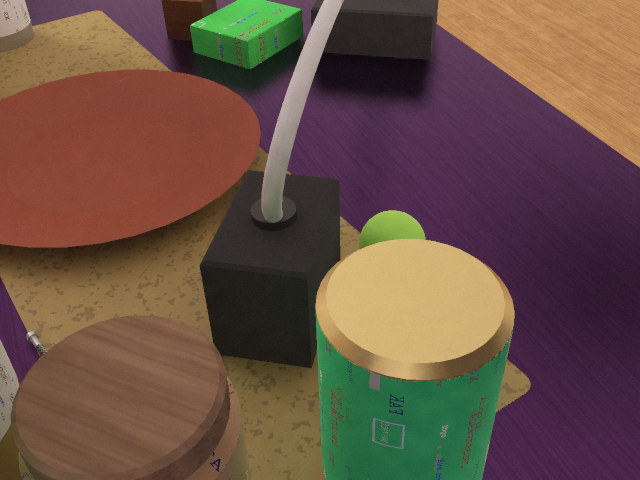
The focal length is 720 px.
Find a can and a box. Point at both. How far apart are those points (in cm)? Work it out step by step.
Can: at (410, 362), depth ≈ 24.4 cm
Box: at (247, 32), depth ≈ 65.4 cm
Offset in the image plane ≈ 24.9 cm
Depth offset = 65.4 − 24.4 = 41.0 cm
Straight-line distance = √(offset in the image plane² + depth offset²) = √(24.9² + 41.0²) = 48.0 cm
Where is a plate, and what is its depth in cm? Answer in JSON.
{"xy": [117, 154], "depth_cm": 54.6}
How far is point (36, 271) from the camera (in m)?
0.452
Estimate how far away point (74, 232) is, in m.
0.460
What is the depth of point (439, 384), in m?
0.245
